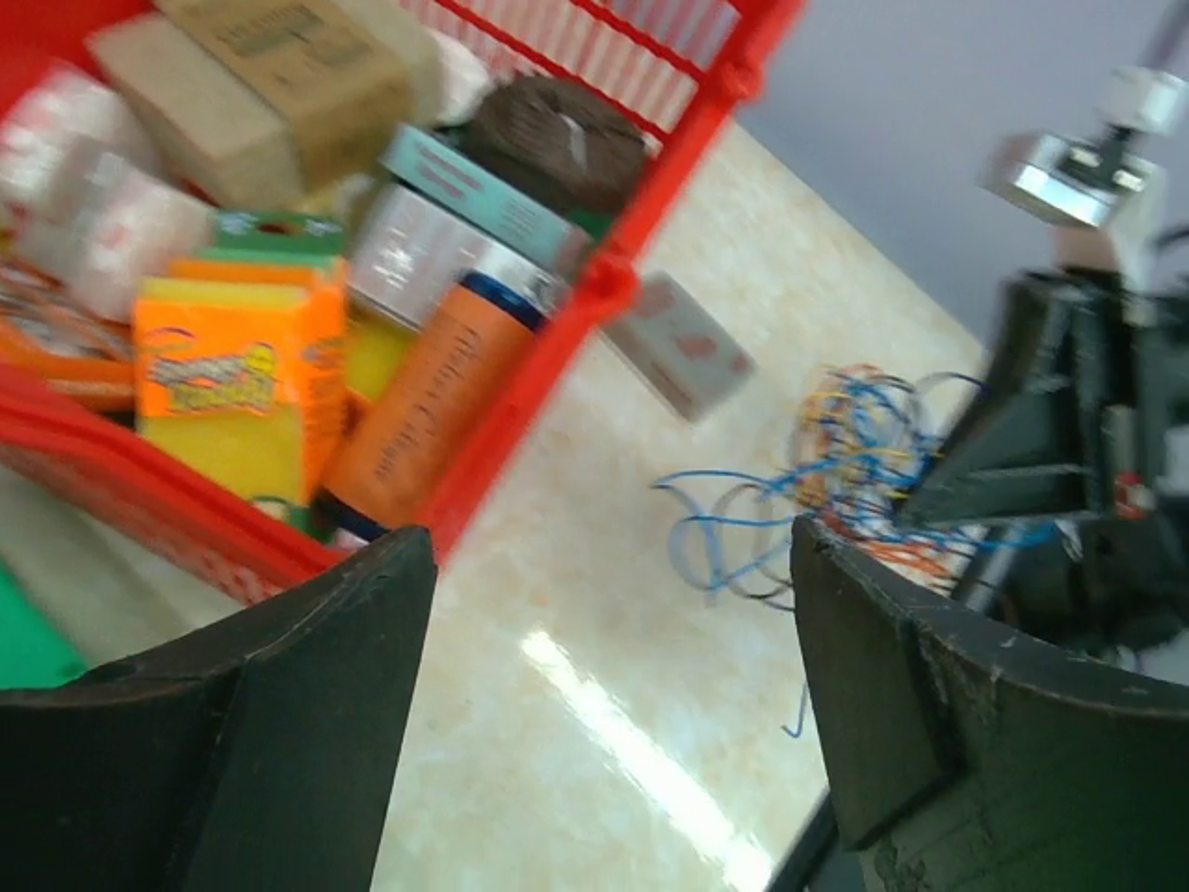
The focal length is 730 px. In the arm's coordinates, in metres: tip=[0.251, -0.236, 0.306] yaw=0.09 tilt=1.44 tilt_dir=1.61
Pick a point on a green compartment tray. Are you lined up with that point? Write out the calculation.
Green compartment tray: at (39, 658)
Going straight down, the gripper lands at: (445, 761)
Gap right in the image ≈ -0.187 m
Gap up in the image ≈ 0.027 m
Image right, in the arm's axes = (cos(yaw), sin(yaw)) = (cos(0.09), sin(0.09)) = (0.996, 0.090)
Image up, in the arm's axes = (-sin(yaw), cos(yaw)) = (-0.090, 0.996)
Move = gap right × image right + gap up × image up = -0.187 × (0.996, 0.090) + 0.027 × (-0.090, 0.996) = (-0.189, 0.010) m
Target = tip + move = (0.251, -0.236) + (-0.189, 0.010) = (0.062, -0.226) m
Length of the move = √((-0.189)² + 0.010²) = 0.189 m
Lined up (within 0.02 m)? 0.189 ≥ 0.02, so no
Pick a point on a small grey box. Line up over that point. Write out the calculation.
Small grey box: at (666, 335)
Going straight down, the gripper lands at: (445, 761)
Gap right in the image ≈ 0.123 m
Gap up in the image ≈ 0.297 m
Image right, in the arm's axes = (cos(yaw), sin(yaw)) = (cos(0.09), sin(0.09)) = (0.996, 0.090)
Image up, in the arm's axes = (-sin(yaw), cos(yaw)) = (-0.090, 0.996)
Move = gap right × image right + gap up × image up = 0.123 × (0.996, 0.090) + 0.297 × (-0.090, 0.996) = (0.096, 0.307) m
Target = tip + move = (0.251, -0.236) + (0.096, 0.307) = (0.347, 0.071) m
Length of the move = √(0.096² + 0.307²) = 0.322 m
Lined up before moving (within 0.02 m)? 0.322 ≥ 0.02, so no
